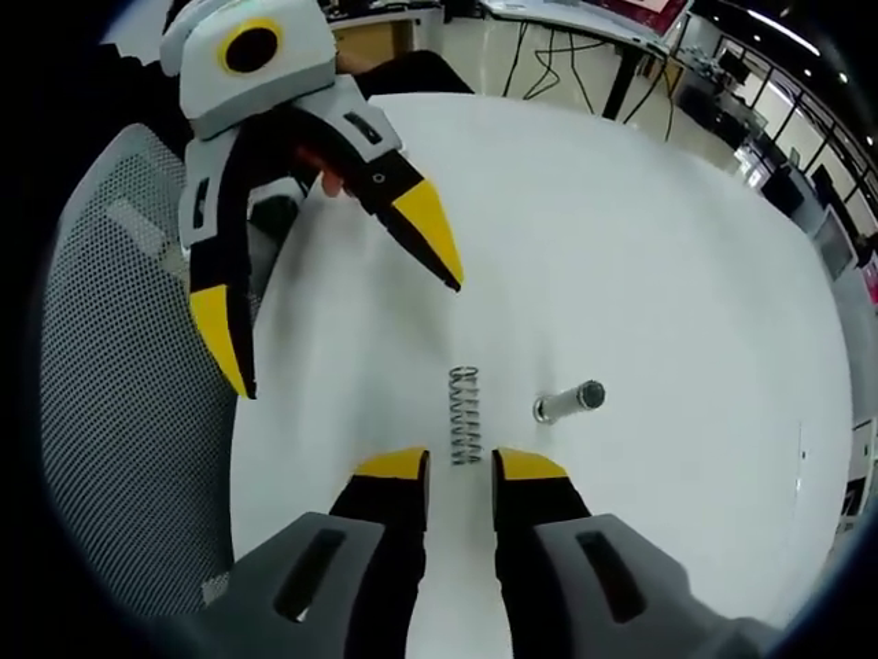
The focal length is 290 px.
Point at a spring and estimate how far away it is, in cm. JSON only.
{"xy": [467, 413], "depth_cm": 15.1}
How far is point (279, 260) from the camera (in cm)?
19.4
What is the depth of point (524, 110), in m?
0.284
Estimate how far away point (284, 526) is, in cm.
12.1
